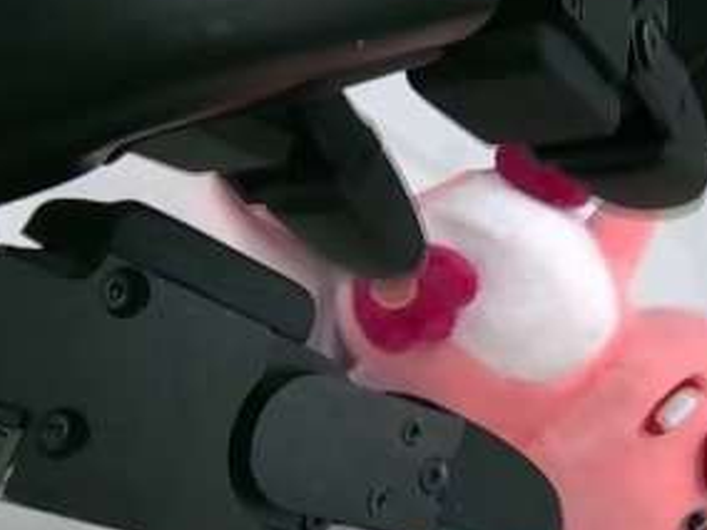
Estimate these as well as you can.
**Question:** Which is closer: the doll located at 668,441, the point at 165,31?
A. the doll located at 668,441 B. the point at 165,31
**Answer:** B

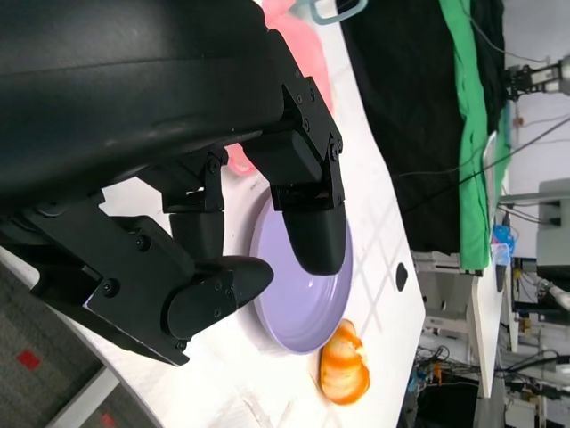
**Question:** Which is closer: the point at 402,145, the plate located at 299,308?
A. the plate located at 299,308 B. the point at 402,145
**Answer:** A

